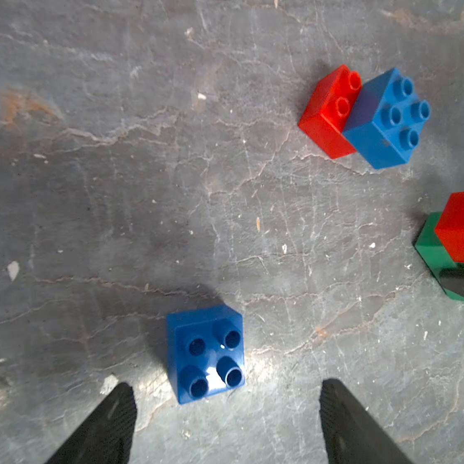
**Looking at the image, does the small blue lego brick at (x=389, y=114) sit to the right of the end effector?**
yes

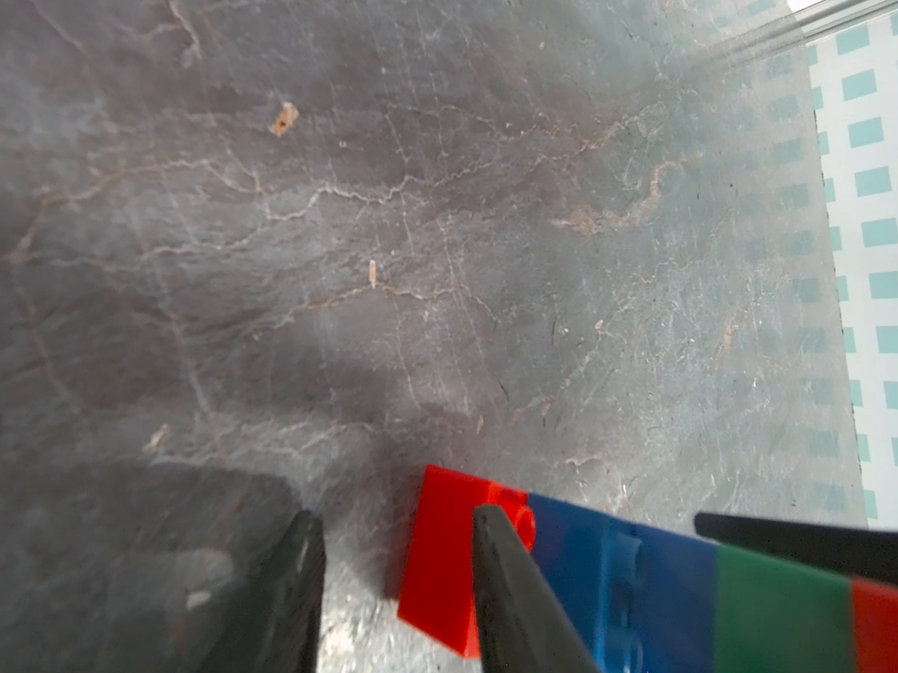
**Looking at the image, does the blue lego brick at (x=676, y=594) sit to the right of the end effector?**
yes

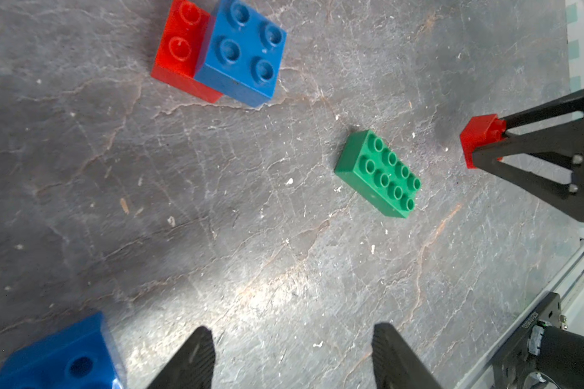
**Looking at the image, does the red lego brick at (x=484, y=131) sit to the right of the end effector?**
yes

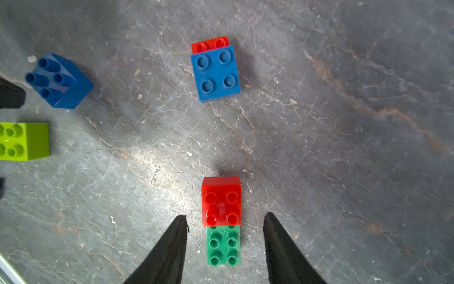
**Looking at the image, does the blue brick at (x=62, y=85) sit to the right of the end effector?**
no

